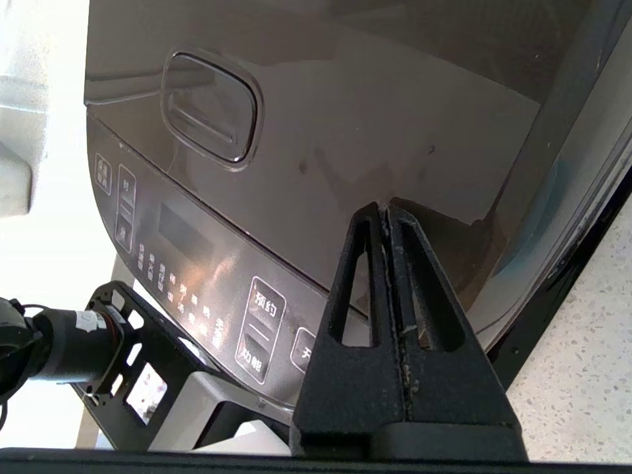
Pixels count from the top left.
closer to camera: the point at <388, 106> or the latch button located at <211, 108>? The point at <388, 106> is in front.
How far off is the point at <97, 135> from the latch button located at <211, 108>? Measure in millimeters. approx 105 mm
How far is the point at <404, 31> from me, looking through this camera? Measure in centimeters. Its depth is about 11.6 cm.
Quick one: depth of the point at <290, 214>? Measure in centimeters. Around 15.3 cm.
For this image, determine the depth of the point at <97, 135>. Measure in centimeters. 24.4 cm.
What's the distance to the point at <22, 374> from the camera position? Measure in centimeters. 46.4 cm.
